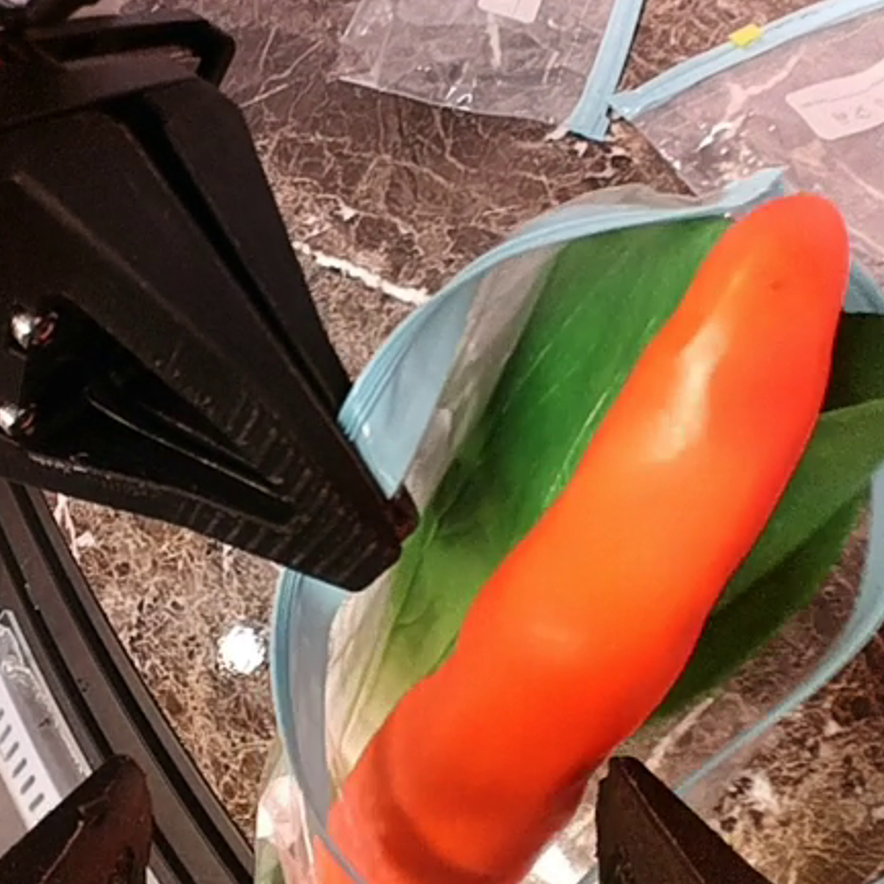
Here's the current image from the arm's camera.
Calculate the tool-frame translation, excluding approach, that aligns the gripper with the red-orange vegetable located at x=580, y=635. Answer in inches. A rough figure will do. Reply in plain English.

To center the red-orange vegetable located at x=580, y=635 on the tool axis, the gripper moves 1 inch to the right and 1 inch up.

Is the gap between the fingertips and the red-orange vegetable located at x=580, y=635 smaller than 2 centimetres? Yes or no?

No.

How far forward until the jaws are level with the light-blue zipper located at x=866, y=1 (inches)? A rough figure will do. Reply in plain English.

Only counting the approach direction, the light-blue zipper located at x=866, y=1 is forward of the fingertip plane by 9 inches.

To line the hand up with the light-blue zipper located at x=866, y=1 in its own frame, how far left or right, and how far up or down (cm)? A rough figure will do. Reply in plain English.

The in-plane displacement from the gripper axis to the light-blue zipper located at x=866, y=1 amounts to 22 centimetres to the right and 17 centimetres up.

